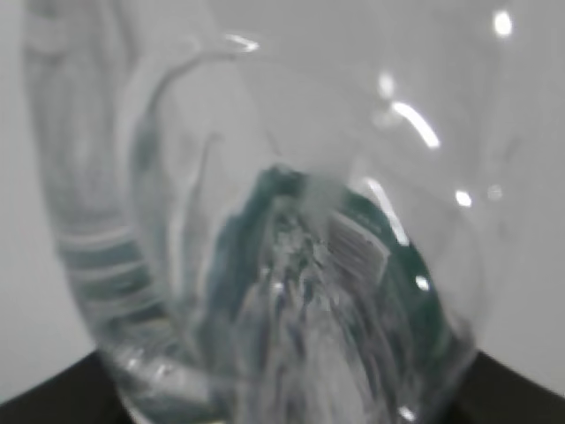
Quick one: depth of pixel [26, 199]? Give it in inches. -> It's about 11.5 inches away.
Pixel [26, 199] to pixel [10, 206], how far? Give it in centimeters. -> Approximately 1.5 centimeters.
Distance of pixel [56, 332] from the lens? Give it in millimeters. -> Approximately 282 millimeters.
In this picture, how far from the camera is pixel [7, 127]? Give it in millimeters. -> 295 millimeters from the camera.
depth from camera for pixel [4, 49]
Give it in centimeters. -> Close to 31.4 centimeters.
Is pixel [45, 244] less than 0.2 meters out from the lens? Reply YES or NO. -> NO
